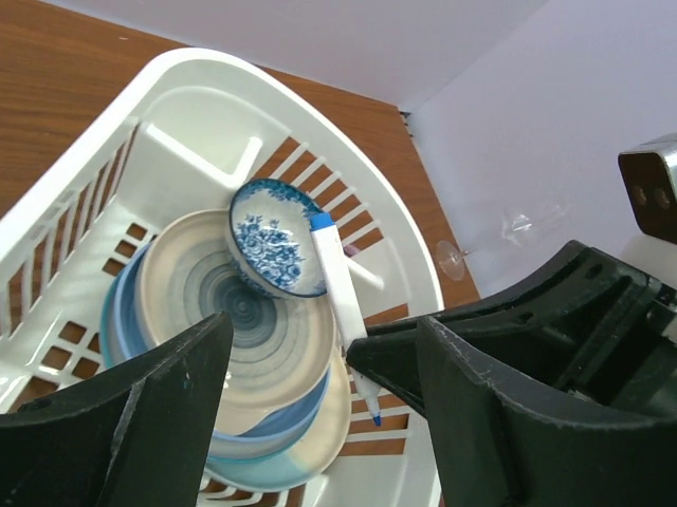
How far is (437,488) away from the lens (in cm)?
30.3

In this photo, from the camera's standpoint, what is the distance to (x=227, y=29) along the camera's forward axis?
55.5 centimetres

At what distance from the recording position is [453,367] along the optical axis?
10.1 centimetres

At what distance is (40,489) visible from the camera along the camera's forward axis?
0.187 feet

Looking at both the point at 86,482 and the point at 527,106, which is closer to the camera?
the point at 86,482

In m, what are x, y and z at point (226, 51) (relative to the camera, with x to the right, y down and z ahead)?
(-0.170, -0.296, 0.589)

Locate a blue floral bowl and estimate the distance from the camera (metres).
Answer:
(275, 237), 0.411 metres

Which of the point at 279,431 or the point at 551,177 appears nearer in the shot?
the point at 279,431

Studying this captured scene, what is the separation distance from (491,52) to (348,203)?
22.35 inches

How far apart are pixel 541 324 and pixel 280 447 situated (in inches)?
9.26

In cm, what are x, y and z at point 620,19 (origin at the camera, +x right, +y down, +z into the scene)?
(44.7, -38.6, 66.2)

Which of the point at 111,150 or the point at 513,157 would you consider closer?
the point at 111,150

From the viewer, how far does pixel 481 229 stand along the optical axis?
853 millimetres

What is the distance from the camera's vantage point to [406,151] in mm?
833

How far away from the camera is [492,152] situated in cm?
82.6

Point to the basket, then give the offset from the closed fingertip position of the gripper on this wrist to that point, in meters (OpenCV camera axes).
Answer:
(190, 74), offset (-0.115, -0.170, 0.178)

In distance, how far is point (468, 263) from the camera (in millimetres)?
875

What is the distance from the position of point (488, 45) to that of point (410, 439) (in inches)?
29.85

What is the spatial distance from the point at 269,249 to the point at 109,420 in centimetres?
33.6
